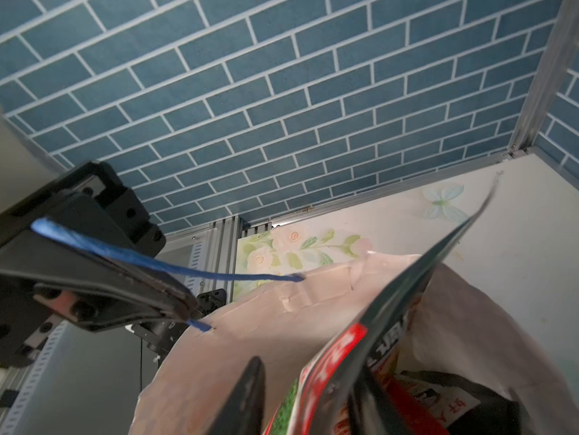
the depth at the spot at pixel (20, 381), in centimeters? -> 57.6 cm
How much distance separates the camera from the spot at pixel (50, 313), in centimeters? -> 12.3 cm
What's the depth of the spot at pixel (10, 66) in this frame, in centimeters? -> 41.9 cm
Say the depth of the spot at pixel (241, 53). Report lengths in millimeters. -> 419 mm
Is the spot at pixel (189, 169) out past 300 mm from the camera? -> yes
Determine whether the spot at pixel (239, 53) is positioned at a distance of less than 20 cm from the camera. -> no
